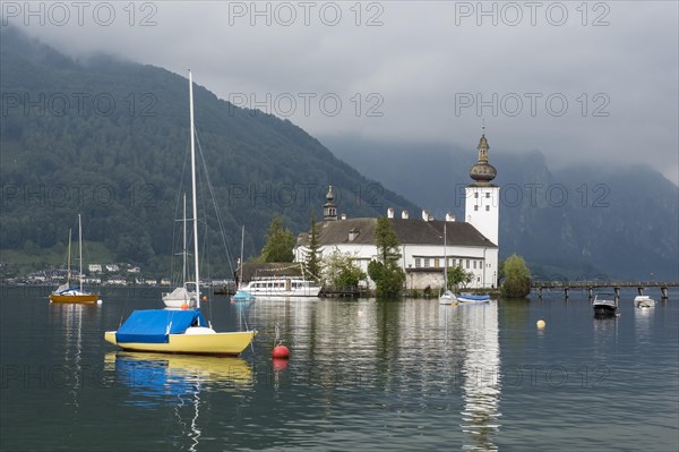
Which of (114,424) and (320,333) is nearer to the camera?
(114,424)

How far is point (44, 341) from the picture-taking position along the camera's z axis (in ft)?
220

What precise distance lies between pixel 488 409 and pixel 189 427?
12.4 m

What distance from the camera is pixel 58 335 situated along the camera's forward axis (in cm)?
7275

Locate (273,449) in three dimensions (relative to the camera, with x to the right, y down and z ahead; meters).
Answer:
(-2.16, 7.27, 29.59)

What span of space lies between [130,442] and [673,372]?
34688 millimetres

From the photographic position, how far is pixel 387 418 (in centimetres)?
3494

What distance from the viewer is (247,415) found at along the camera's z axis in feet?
116

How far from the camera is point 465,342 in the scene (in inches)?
2712

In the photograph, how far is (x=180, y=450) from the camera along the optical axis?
29.5 m

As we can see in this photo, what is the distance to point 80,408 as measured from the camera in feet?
119

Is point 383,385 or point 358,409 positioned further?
point 383,385

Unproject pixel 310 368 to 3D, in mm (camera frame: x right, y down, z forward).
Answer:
(-1584, 7827, 49812)

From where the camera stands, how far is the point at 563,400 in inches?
1583

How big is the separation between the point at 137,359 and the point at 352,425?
23.3 metres

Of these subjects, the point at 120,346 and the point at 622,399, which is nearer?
the point at 622,399

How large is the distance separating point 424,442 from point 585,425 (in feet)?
24.1

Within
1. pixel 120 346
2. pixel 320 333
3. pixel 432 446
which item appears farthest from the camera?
pixel 320 333

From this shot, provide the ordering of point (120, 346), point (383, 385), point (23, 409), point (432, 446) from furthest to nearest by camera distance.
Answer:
1. point (120, 346)
2. point (383, 385)
3. point (23, 409)
4. point (432, 446)

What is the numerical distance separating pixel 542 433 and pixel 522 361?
23.5 metres

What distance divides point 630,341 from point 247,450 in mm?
53641

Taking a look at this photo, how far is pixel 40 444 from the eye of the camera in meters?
29.9

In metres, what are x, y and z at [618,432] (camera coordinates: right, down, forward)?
(10.28, 7.59, 33.44)
